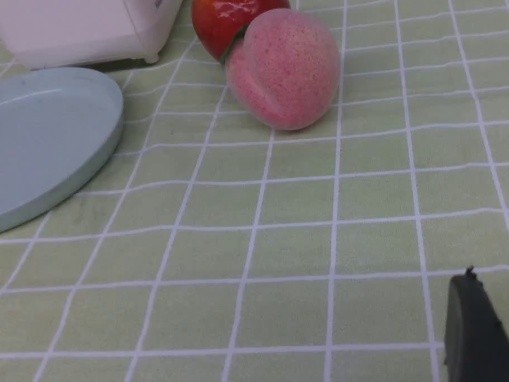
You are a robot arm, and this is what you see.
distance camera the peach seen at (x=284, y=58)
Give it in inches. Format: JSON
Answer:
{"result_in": 12.7}
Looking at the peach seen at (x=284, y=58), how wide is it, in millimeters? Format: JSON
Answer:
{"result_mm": 71}
